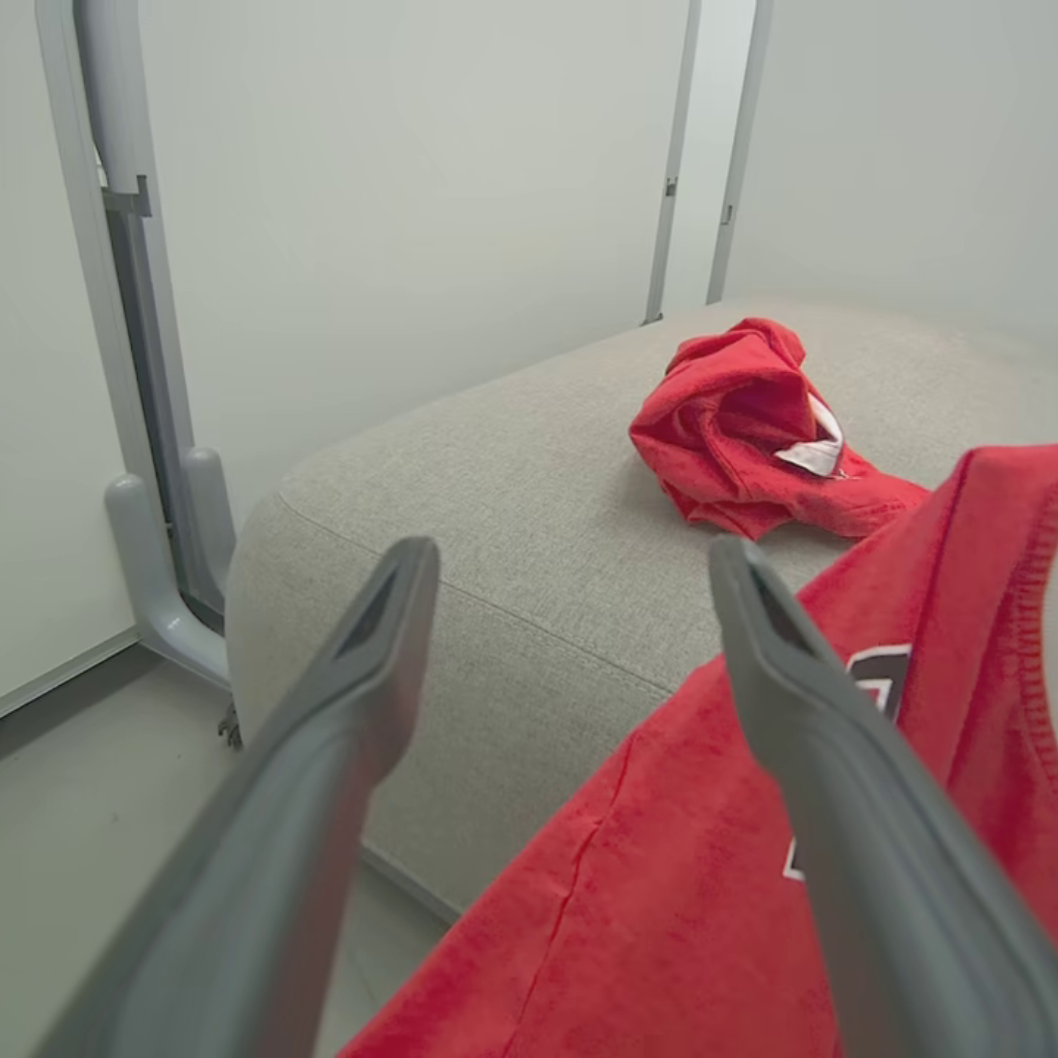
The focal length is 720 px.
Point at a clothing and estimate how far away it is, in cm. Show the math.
Location: (736, 431)
Endpoints: (686, 519), (824, 403)
Size in the image = sqrt((824 - 686)^2 + (519 - 403)^2) = 180 px
Real size ≈ 10.0 cm
Depth = focal length * real size / size in the image = 720 * 10.0 / 180 = 40.0 cm
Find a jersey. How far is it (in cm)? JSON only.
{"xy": [1011, 541], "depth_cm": 16.2}
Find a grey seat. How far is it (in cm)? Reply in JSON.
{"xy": [501, 472], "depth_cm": 47.5}
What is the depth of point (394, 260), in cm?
87.7
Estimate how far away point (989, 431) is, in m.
0.61
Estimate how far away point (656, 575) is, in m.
0.39
